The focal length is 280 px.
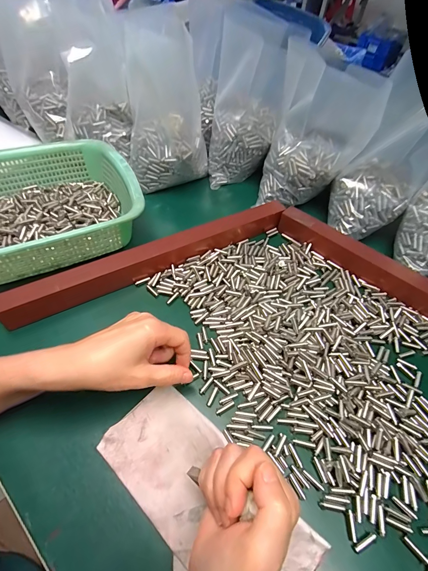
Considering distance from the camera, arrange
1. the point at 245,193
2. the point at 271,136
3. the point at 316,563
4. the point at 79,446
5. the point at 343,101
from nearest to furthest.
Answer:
the point at 316,563 → the point at 79,446 → the point at 343,101 → the point at 271,136 → the point at 245,193

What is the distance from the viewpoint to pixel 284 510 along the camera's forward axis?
15.8 cm

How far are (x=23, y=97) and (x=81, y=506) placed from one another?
63.7 cm

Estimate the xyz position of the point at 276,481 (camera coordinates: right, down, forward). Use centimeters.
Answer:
(3.7, 11.7, 17.0)

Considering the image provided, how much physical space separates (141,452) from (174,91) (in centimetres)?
55.1

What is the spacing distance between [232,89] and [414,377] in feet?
1.534

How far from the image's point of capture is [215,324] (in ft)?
1.134

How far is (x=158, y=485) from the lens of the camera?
24.9cm

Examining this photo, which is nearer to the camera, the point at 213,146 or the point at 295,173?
the point at 295,173

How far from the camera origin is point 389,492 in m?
0.254

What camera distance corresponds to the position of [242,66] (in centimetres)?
40.7

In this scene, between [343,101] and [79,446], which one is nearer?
[79,446]

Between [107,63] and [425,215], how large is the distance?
49.0 cm

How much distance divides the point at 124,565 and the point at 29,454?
0.402 ft

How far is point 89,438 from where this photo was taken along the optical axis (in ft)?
0.884

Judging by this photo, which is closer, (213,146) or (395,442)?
(395,442)

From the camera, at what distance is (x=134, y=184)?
393 mm

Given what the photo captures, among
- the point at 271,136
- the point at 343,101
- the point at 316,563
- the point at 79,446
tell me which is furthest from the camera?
the point at 271,136

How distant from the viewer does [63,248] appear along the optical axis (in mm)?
349

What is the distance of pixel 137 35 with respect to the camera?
39.0 cm

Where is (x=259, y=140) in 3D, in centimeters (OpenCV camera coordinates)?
(7.4, -23.7, 46.4)

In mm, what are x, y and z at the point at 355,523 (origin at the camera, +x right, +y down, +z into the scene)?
(121, 203, 242)

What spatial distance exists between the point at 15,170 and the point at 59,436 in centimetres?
39.5
